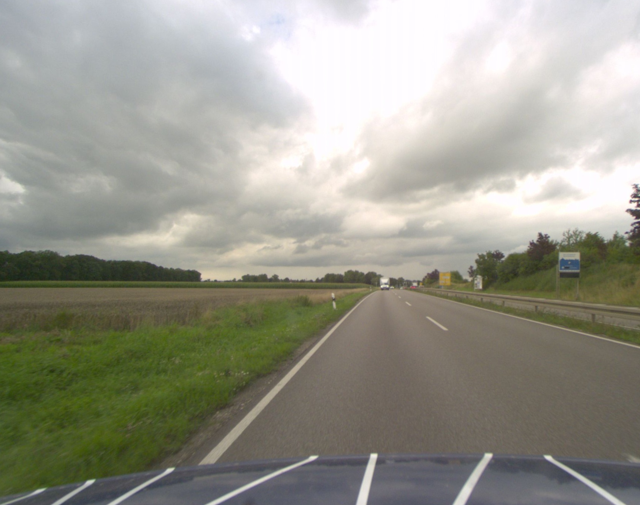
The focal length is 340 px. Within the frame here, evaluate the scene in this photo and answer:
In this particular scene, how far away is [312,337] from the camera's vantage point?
33.9 feet

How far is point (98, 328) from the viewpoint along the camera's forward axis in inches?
479

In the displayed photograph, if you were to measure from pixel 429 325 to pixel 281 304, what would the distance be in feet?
35.9

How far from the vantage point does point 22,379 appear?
6071mm

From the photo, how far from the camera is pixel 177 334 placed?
417 inches

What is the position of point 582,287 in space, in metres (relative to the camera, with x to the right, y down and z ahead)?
(32.10, 4.19, 36.52)

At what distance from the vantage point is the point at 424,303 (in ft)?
78.1

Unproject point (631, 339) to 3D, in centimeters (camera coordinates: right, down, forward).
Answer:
(877, 241, 802)

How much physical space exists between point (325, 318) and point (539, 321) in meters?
8.85

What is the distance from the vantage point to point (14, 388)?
5.71 metres

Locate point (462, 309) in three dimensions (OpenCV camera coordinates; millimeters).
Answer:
(8141, 3241, 17952)

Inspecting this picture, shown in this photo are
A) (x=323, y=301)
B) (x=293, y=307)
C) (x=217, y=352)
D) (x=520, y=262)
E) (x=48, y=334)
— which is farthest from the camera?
(x=520, y=262)

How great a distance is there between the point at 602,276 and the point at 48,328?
4715 cm

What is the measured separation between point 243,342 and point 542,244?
64.2 m

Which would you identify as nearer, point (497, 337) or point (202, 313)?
point (497, 337)

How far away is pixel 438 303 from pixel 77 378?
70.9 feet

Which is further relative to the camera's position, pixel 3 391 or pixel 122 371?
pixel 122 371

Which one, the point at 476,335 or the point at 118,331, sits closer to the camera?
the point at 476,335

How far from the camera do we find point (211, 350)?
977 cm

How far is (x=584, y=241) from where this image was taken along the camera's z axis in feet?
175

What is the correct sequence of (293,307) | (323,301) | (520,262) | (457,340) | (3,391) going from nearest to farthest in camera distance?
(3,391) → (457,340) → (293,307) → (323,301) → (520,262)

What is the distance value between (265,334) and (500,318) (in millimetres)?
9637

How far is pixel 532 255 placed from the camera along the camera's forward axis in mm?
58099
